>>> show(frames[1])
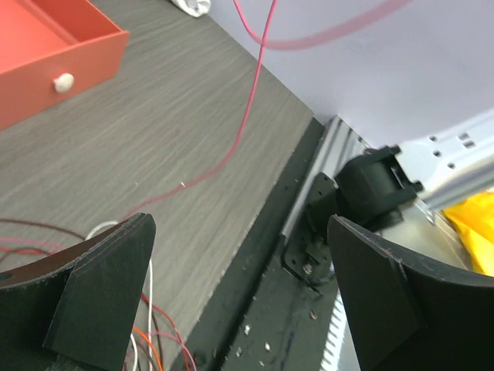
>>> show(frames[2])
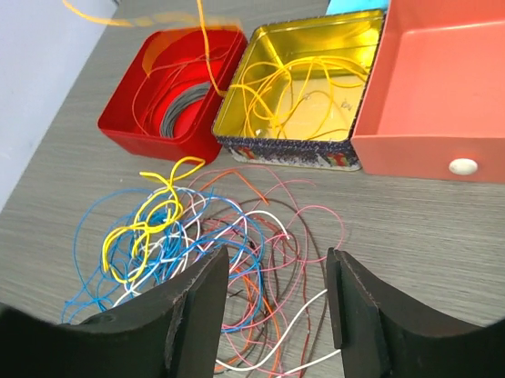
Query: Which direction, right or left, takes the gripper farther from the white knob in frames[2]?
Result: left
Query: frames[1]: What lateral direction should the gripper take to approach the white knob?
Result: left
